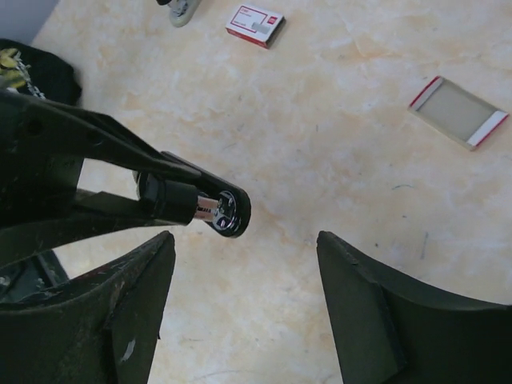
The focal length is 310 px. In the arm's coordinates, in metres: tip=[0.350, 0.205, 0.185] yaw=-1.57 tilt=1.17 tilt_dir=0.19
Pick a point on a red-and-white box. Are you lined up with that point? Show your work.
Red-and-white box: pixel (254, 24)
Going straight down, the gripper lands at: (321, 257)
Offset right in the picture ≈ -0.062 m
Offset up in the picture ≈ 0.274 m
Picture right, in the arm's axes = (cos(yaw), sin(yaw)) = (cos(-1.57), sin(-1.57)) = (0.001, -1.000)
Picture up, in the arm's axes = (-sin(yaw), cos(yaw)) = (1.000, 0.001)
Move = offset right × picture right + offset up × picture up = -0.062 × (0.001, -1.000) + 0.274 × (1.000, 0.001) = (0.274, 0.062) m
Target = tip + move = (0.350, 0.205) + (0.274, 0.062) = (0.624, 0.267) m
Distance to move = √(0.274² + 0.062²) = 0.281 m
Lined up (within 0.02 m)? 0.281 ≥ 0.02, so no
